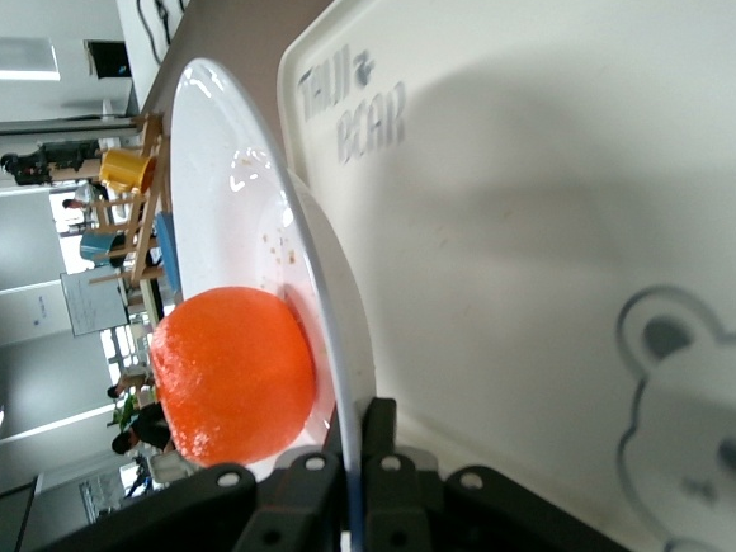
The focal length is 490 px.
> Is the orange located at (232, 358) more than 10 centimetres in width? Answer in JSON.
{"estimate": false}
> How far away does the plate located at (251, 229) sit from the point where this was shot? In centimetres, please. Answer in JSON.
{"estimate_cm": 23.0}
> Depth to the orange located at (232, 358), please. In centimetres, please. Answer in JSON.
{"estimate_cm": 17.6}
